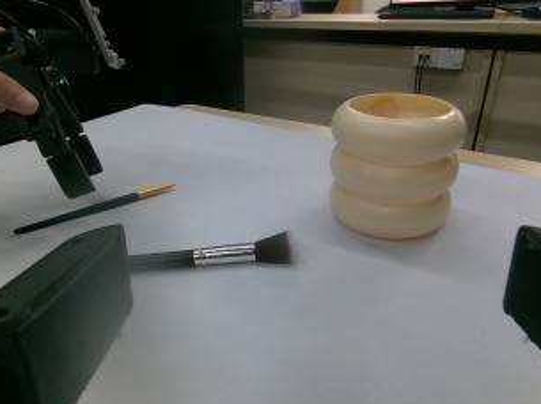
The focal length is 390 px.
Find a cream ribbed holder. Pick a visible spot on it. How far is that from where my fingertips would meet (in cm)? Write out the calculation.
Where the fingertips would meet: pixel (311, 233), depth ≈ 11.2 cm
Cream ribbed holder: pixel (398, 130), depth ≈ 26.7 cm
Ahead = object depth − fingertip depth = 26.7 − 11.2 = 15.5 cm
Right of the fingertips ≈ 7.2 cm
Down from the fingertips ≈ -6.3 cm
Straight-line distance = √(ahead² + right² + down²) = √(15.5² + 7.2² + (-6.3)²) = 18.2 cm
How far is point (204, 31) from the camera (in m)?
1.405
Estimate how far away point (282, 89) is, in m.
1.781
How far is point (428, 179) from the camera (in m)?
0.283
